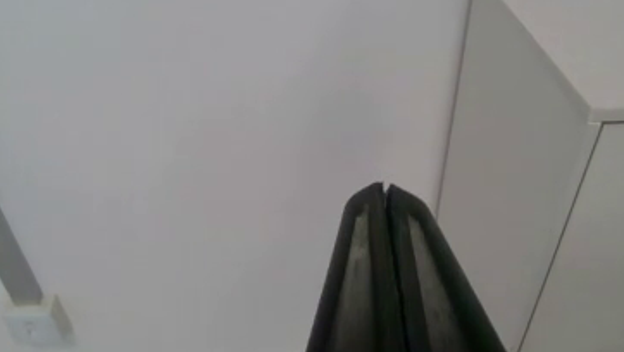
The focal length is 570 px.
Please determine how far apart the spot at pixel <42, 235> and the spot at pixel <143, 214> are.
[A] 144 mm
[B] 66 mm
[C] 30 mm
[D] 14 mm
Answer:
A
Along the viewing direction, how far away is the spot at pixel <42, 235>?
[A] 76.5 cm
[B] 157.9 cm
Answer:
A
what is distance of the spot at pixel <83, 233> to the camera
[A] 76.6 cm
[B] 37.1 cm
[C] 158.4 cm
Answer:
A
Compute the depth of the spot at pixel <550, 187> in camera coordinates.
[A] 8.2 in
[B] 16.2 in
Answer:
B
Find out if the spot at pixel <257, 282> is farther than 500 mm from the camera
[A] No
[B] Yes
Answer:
B
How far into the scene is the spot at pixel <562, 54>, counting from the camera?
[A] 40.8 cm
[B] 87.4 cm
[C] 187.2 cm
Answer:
A
